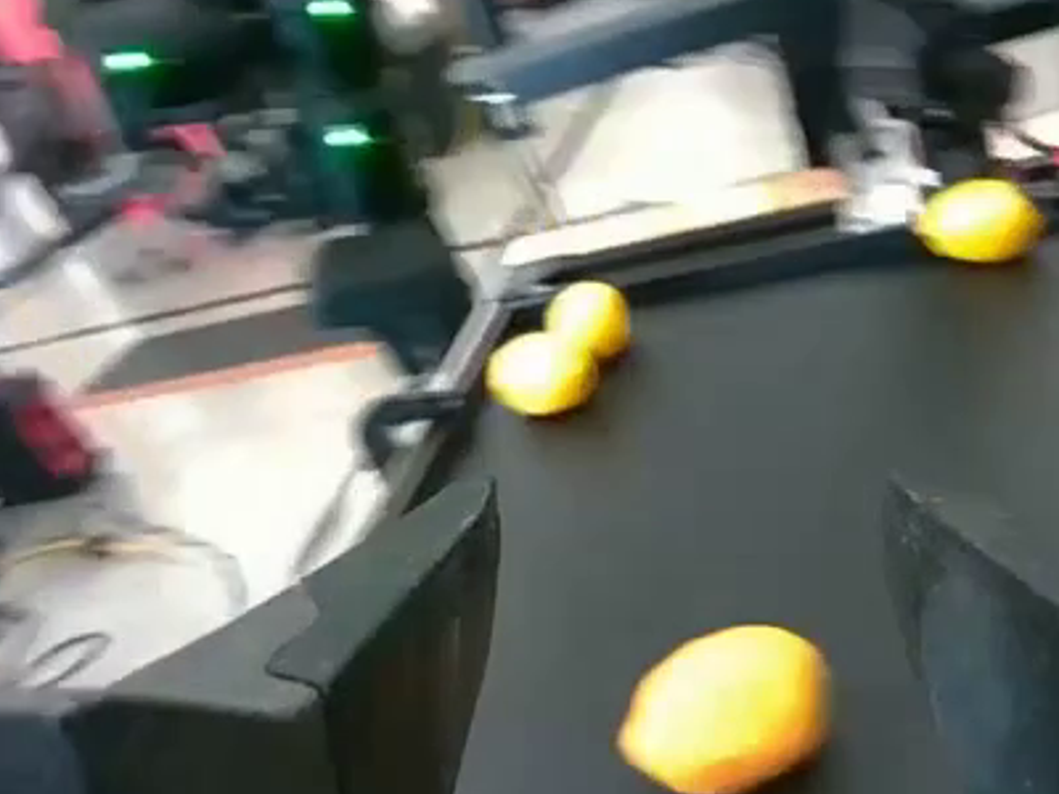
To give the yellow lemon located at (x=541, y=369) more sideways clearance from the yellow fruit located at (x=724, y=723), which way should the yellow lemon be slid in the image, left or right? Answer: left
Scanning the photo from left to right, which object comes up first: the yellow fruit located at (x=724, y=723) or the yellow lemon? Answer: the yellow lemon
